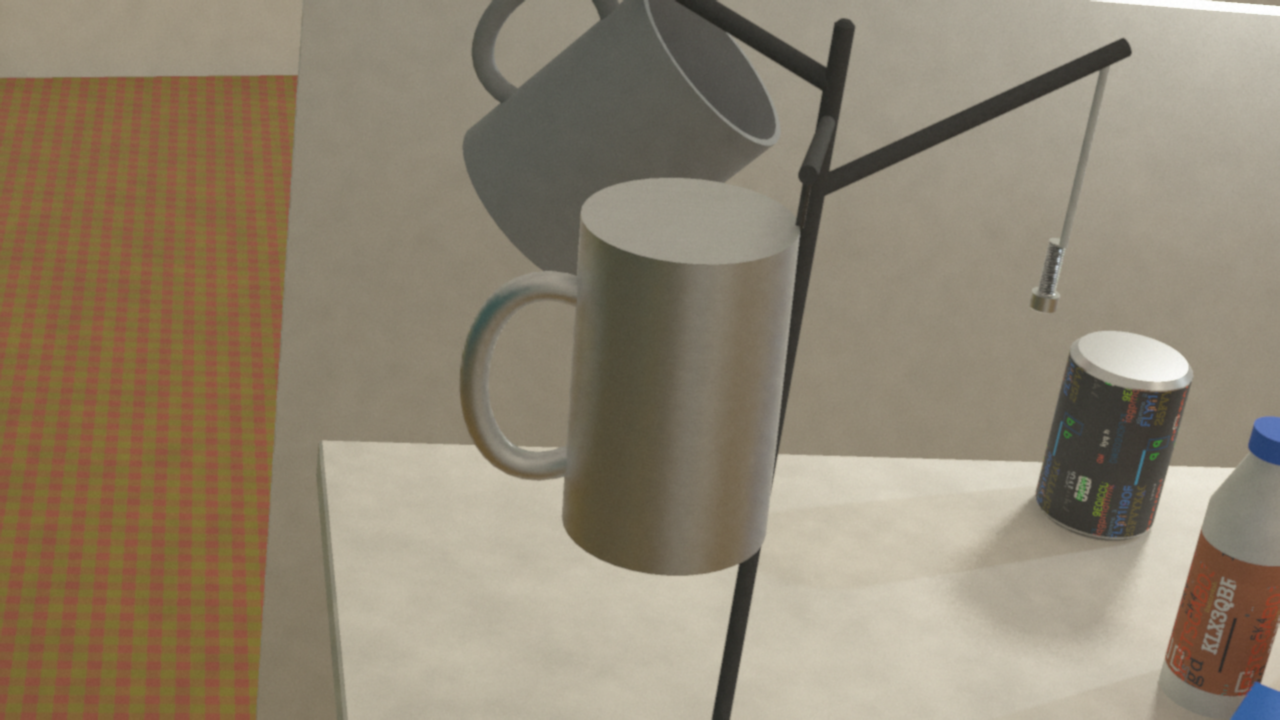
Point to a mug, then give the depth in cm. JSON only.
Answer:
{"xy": [659, 373], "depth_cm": 69.4}

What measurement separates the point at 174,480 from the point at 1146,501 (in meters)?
1.64

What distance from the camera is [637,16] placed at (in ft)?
3.03

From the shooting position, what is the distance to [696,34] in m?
0.99

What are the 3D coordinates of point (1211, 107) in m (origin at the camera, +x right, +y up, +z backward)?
(0.422, 0.187, -1.637)

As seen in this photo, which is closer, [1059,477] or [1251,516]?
[1251,516]

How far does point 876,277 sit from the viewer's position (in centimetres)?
165.4

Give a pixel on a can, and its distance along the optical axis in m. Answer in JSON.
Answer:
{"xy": [1113, 435], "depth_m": 1.311}

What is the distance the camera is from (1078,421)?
1.32 metres

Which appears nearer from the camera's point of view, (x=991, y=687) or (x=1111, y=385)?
(x=991, y=687)

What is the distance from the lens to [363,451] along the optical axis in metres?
1.32

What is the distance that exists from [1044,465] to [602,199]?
70.3 cm

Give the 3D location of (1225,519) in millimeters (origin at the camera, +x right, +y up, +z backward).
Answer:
(303, -83, -1147)

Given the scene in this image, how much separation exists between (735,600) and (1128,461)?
42.0 cm

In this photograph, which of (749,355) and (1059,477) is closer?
(749,355)

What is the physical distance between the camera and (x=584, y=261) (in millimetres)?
701

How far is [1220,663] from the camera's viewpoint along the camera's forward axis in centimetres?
117.3

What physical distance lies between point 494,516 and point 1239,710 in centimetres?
43.7

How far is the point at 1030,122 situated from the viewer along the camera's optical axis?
1617 mm
